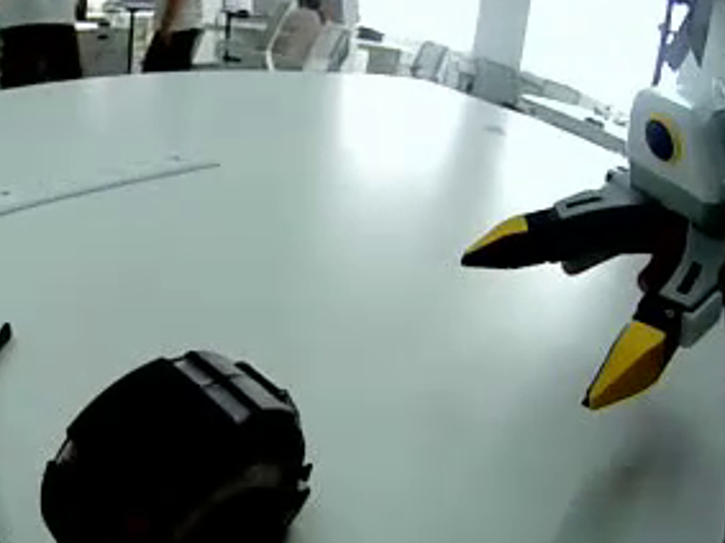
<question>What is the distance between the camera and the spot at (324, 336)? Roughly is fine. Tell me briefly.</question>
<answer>30 centimetres or so.</answer>
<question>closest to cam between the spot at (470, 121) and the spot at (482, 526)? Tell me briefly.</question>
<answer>the spot at (482, 526)</answer>
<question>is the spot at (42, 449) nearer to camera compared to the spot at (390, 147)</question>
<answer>Yes.</answer>
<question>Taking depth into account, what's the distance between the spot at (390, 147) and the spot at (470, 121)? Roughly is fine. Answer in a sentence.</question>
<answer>I get 34 centimetres.</answer>
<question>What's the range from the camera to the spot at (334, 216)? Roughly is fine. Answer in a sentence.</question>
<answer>The spot at (334, 216) sits about 45 centimetres away.</answer>
